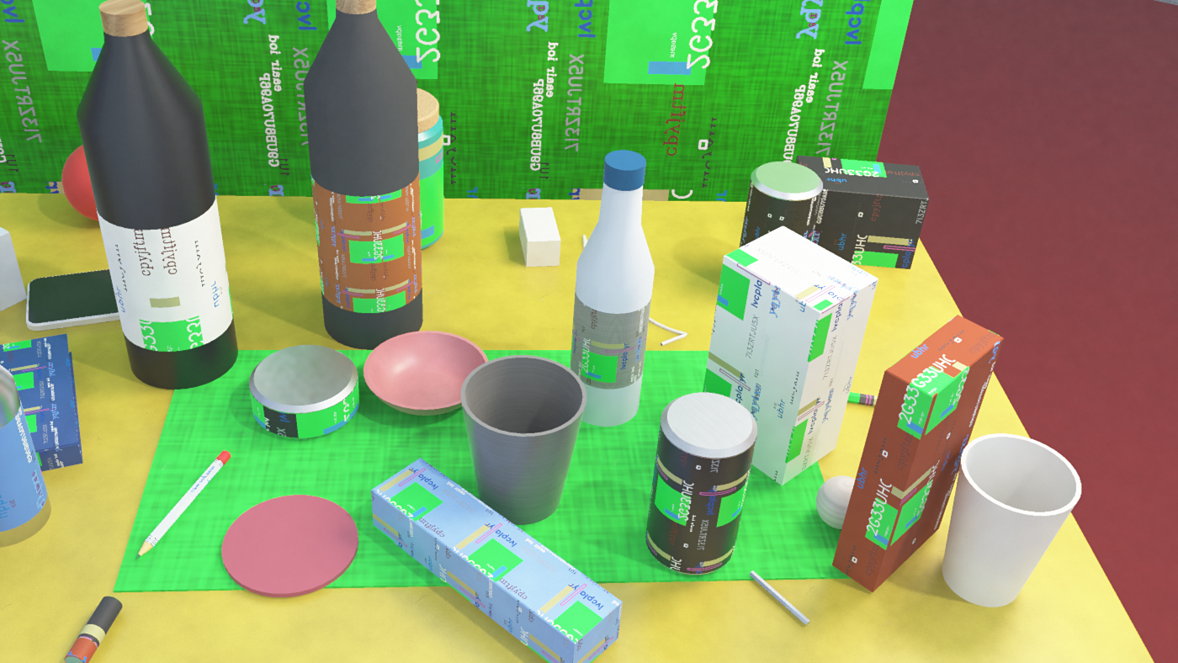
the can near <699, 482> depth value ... 31.5 in.
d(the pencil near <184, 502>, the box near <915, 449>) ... 20.4 in.
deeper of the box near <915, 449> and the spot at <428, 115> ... The spot at <428, 115>.
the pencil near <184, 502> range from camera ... 34.4 in.
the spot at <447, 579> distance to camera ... 32.8 in.
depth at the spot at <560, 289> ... 44.7 in.
